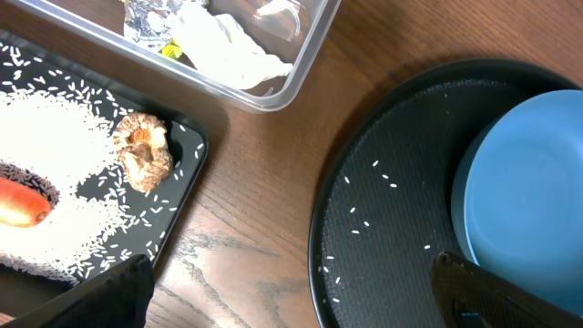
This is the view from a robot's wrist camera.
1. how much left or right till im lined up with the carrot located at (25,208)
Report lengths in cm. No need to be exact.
It comes to 21 cm left.
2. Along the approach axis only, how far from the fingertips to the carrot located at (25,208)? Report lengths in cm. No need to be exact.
I'd say 12 cm.
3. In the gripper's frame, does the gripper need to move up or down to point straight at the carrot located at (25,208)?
The gripper should go down.
